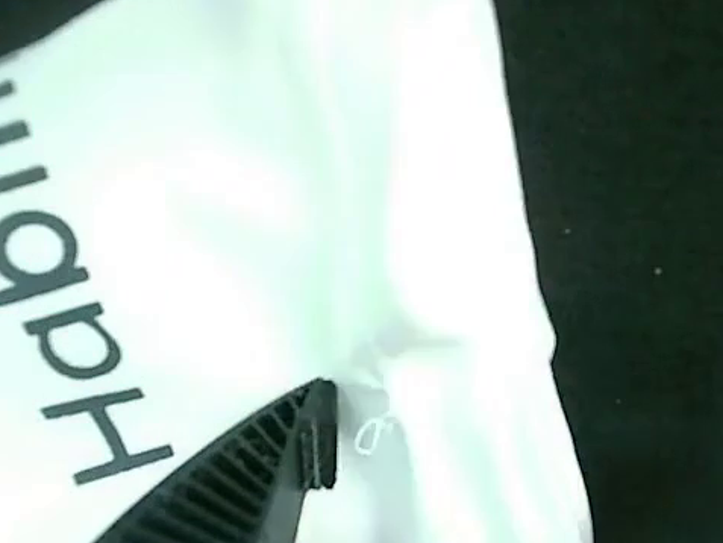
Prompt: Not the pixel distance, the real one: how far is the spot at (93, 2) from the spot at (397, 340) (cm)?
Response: 8.2 cm

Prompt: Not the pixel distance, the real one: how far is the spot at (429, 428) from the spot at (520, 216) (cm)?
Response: 4.3 cm

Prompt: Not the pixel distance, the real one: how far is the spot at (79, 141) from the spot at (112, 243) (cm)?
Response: 1.9 cm

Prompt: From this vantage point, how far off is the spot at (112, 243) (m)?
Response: 0.129 m

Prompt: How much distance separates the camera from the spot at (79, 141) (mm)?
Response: 126 mm

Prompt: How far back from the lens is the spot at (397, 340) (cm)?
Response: 12.8 cm

